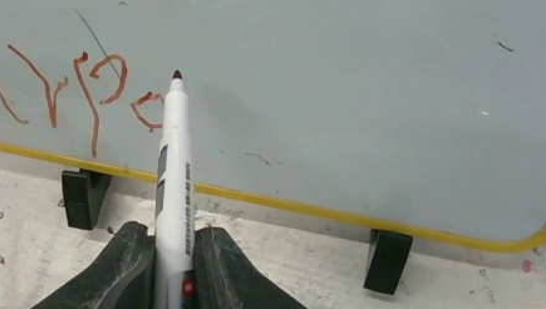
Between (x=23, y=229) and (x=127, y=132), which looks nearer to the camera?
(x=127, y=132)

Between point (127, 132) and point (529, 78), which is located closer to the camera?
point (529, 78)

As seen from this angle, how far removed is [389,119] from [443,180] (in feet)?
0.110

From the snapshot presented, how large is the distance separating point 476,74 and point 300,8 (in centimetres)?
6.0

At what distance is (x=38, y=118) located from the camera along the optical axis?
243 millimetres

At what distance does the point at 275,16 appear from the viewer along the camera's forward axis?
19.0cm

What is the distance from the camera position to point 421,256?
252mm

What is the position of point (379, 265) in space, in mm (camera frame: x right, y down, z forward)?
(43, 46, 233)

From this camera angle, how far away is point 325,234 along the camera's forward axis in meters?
0.261

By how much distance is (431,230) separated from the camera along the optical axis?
23.4 centimetres

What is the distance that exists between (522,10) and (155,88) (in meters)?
0.130

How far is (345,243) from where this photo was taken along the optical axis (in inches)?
10.17

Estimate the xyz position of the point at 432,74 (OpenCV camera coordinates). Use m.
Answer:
(0.052, -0.026, 0.191)

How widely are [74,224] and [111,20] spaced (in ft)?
0.360

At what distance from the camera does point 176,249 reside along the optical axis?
0.124 meters

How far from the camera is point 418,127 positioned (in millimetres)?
206

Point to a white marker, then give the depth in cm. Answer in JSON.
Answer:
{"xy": [171, 170], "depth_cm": 14.4}

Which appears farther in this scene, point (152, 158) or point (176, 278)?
point (152, 158)
